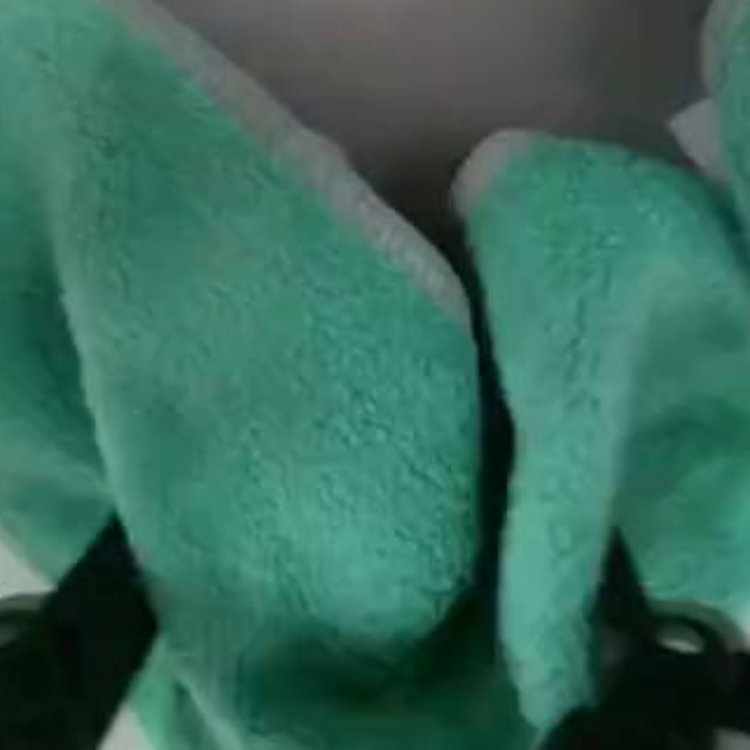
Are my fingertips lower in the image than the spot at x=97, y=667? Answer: no
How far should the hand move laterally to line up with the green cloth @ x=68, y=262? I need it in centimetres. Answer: 3.8 centimetres left
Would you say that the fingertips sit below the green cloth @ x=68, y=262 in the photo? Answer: yes
